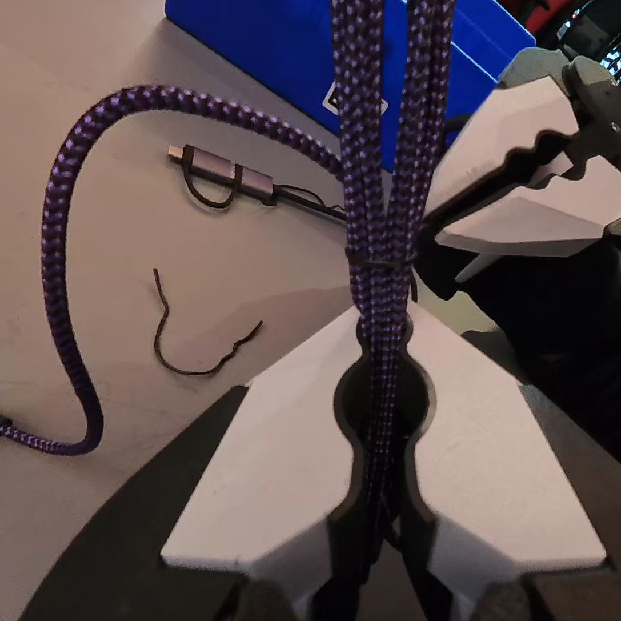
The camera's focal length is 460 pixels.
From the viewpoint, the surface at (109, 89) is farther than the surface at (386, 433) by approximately 6.4 inches.
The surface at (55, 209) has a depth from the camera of 4.3 inches.
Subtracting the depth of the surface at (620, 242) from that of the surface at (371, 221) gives -2.1 inches.
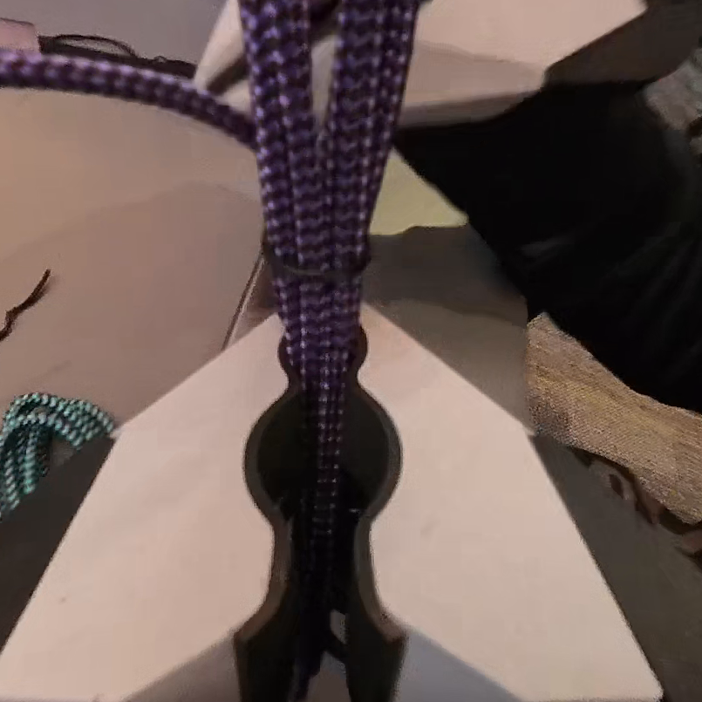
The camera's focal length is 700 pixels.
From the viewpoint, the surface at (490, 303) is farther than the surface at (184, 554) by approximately 9.4 inches.
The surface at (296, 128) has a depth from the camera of 3.4 inches.
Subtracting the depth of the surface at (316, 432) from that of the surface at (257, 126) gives -1.1 inches.
